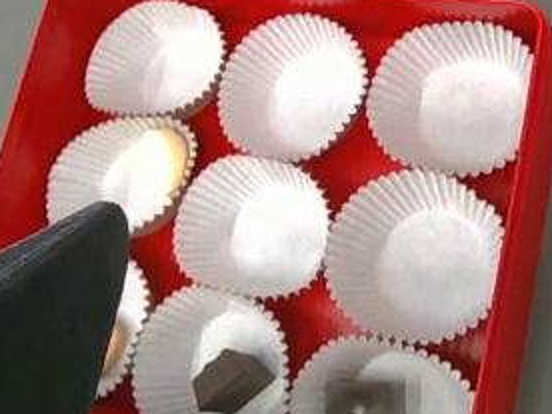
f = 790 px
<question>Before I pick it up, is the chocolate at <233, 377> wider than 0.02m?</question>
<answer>Yep</answer>
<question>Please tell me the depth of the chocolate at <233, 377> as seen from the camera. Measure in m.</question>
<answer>About 0.34m from the camera.</answer>
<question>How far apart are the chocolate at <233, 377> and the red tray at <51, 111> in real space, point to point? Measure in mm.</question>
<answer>approx 164mm</answer>
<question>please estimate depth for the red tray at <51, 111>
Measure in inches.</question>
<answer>Roughly 15in from the viewpoint.</answer>
